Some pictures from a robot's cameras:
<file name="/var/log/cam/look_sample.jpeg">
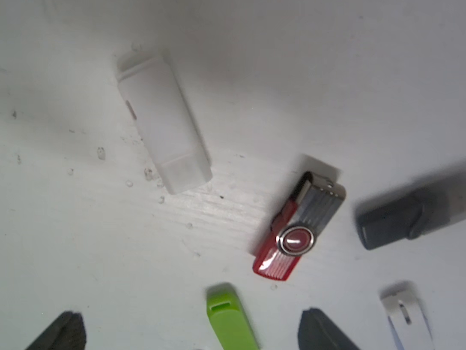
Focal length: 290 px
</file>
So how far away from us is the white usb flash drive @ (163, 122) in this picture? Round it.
12 centimetres
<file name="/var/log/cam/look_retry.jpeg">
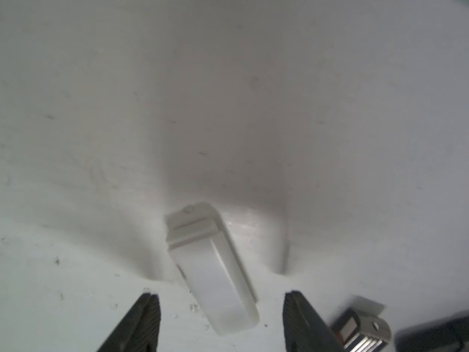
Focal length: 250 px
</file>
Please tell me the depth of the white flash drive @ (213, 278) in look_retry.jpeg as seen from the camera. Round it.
10 centimetres
